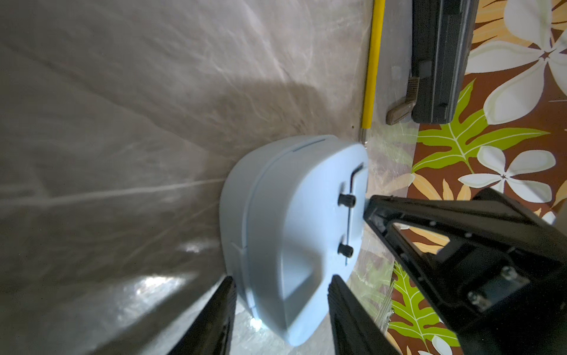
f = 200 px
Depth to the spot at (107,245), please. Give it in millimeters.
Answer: 64
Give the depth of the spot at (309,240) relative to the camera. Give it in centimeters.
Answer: 8.6
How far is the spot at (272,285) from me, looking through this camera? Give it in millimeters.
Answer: 80
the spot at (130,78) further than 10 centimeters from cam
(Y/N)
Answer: N
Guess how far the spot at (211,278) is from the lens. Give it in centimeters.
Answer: 9.7
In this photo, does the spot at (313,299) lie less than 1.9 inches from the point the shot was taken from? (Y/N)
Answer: N
